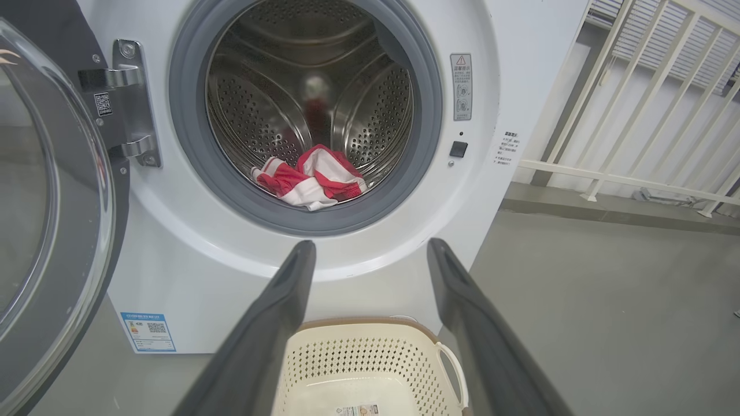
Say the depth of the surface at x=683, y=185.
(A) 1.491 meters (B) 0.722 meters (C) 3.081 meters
A
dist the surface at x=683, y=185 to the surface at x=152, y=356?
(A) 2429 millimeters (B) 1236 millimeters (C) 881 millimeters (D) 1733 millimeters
A
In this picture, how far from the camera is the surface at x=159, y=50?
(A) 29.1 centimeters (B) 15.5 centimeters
A
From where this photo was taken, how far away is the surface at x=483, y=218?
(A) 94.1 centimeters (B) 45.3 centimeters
B
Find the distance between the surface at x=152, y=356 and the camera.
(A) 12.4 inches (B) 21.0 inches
B
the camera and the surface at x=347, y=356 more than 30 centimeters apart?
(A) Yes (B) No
A
